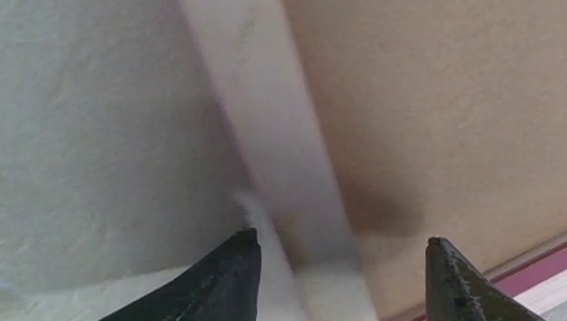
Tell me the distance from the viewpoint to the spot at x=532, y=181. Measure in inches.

It's roughly 6.6 in from the lens.

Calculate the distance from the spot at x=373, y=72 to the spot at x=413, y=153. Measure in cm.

Close to 2.7 cm.

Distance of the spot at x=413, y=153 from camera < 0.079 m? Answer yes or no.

no

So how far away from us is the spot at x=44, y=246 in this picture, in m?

0.138 m or so.

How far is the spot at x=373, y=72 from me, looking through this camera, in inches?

I'd estimate 5.3 in.

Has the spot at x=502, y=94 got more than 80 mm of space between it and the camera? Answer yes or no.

yes

